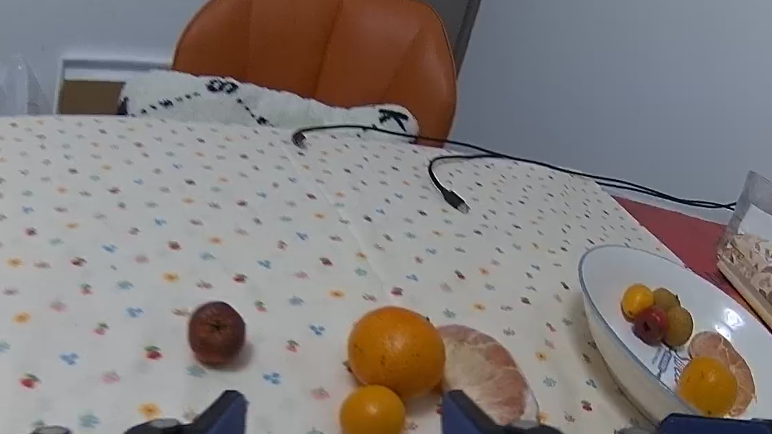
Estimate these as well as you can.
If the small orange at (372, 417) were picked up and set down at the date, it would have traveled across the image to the left.
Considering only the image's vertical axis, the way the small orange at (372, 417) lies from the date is down.
